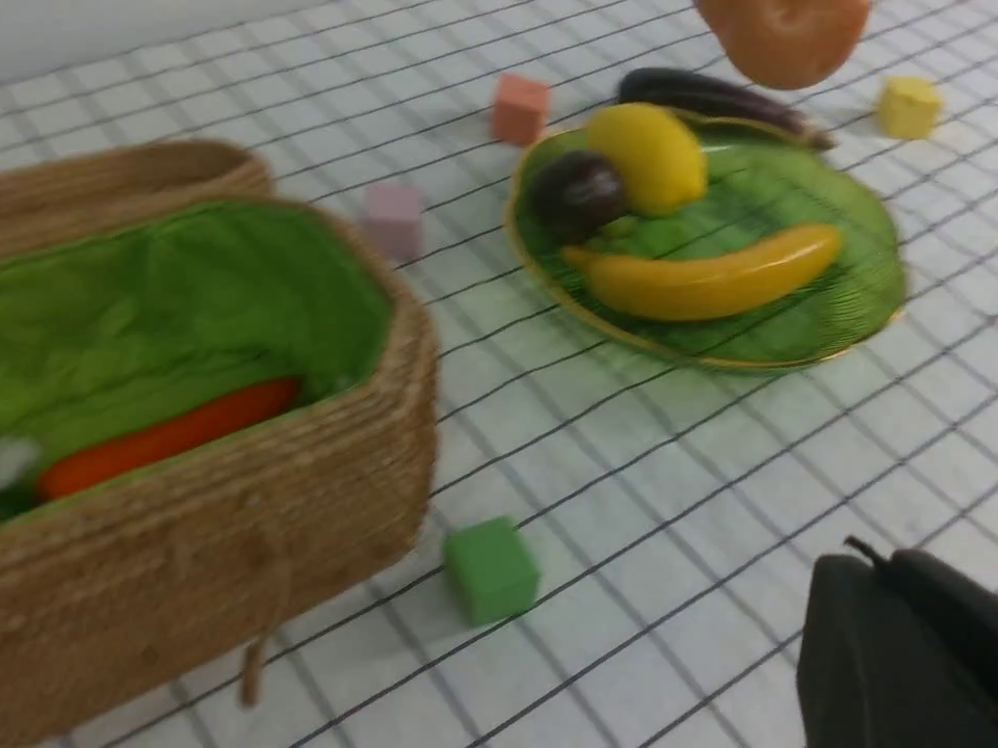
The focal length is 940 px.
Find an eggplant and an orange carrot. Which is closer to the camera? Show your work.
Eggplant: pixel (689, 91), depth ≈ 68.9 cm
Orange carrot: pixel (255, 403), depth ≈ 48.4 cm
Depths: 48.4 < 68.9
Answer: orange carrot
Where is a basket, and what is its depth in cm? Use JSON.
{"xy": [9, 635], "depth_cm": 32.6}
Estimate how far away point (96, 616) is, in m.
0.344
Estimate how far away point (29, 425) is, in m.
0.456
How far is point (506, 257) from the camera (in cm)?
60.9
